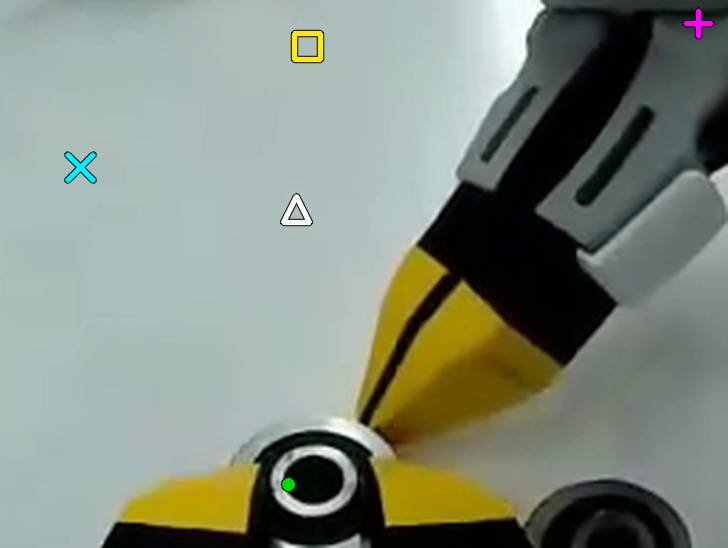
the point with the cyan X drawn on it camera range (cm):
28.1
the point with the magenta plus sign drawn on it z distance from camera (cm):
10.9
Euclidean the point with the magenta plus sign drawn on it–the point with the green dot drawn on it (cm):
13.8
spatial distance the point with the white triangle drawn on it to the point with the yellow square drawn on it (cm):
22.4
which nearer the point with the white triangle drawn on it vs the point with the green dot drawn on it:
point with the green dot drawn on it
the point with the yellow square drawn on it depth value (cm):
42.1
